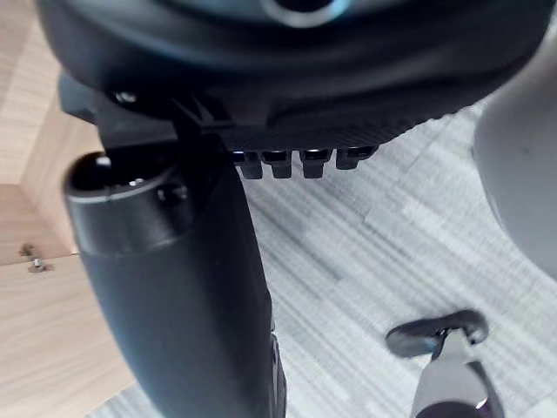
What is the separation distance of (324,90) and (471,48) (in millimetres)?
24

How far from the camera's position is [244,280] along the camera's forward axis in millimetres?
62

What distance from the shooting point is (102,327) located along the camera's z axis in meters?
0.693

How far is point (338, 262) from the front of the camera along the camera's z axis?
60.7cm

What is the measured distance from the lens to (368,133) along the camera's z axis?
6.8cm

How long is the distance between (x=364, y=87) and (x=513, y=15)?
0.078 ft

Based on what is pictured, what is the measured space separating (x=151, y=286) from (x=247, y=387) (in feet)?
0.133

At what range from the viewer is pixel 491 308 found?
1.657 feet

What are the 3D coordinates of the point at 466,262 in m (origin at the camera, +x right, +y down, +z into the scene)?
(0.360, 0.101, 0.516)

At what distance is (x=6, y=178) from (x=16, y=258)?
0.379 metres

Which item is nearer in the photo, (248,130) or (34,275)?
(248,130)

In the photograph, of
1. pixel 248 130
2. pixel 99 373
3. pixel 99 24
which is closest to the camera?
pixel 99 24

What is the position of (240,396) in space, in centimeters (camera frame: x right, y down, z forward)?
(-1.1, 4.8, 6.7)

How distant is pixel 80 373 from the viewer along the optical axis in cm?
60.2

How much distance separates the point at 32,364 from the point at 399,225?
0.843 meters

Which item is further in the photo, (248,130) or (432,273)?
(432,273)

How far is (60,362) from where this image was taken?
1.922 ft

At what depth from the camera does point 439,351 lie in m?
0.495

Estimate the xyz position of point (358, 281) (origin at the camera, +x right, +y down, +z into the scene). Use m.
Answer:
(0.168, 0.160, 0.594)

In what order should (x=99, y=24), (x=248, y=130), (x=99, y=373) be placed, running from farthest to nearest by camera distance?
(x=99, y=373), (x=248, y=130), (x=99, y=24)

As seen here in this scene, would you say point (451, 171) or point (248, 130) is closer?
point (248, 130)

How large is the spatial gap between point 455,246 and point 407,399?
13.84 inches

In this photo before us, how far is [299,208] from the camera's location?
633mm
